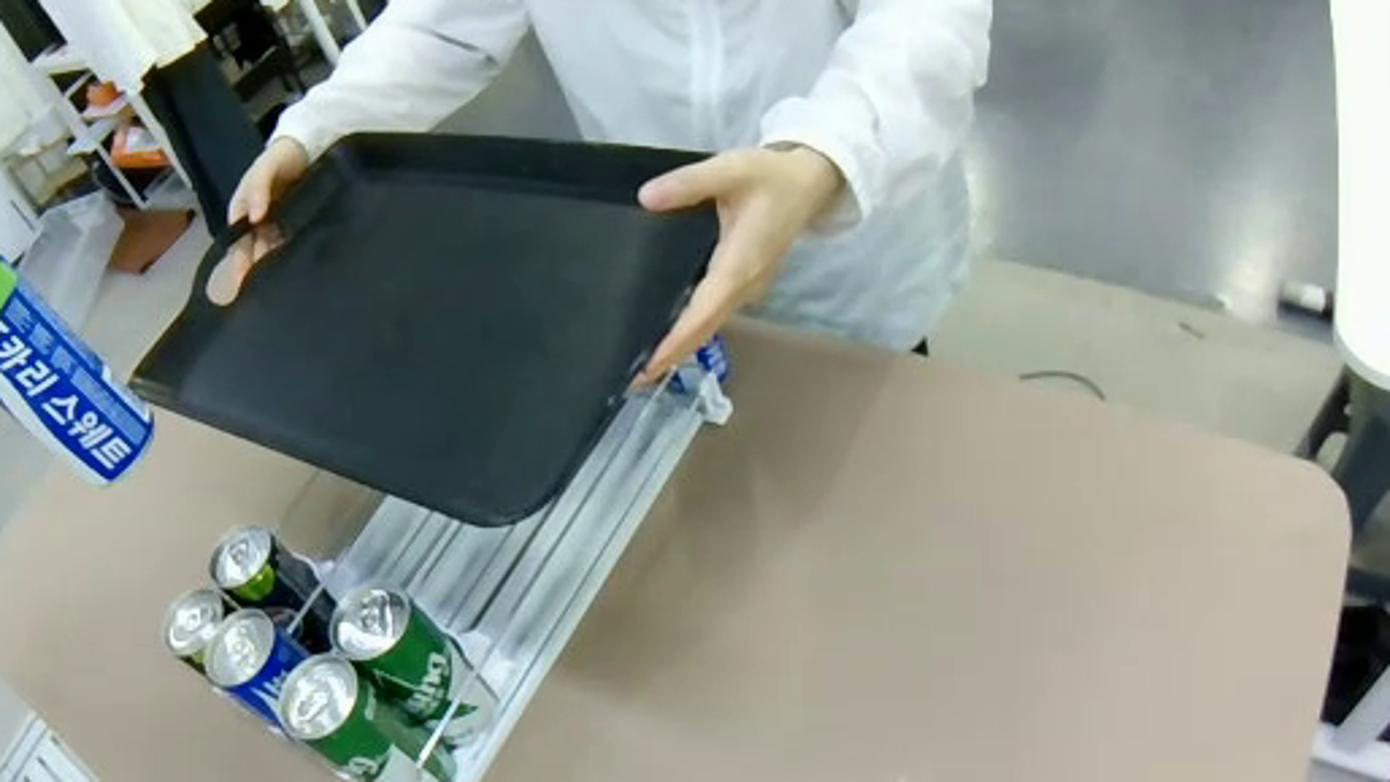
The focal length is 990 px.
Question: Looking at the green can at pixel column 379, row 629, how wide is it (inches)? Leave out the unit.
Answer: 1.9

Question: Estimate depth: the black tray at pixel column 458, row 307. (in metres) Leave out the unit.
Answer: 0.610

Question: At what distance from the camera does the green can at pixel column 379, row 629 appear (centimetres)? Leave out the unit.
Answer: 53.8

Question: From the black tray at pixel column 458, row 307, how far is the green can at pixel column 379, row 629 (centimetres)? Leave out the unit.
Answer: 21.1

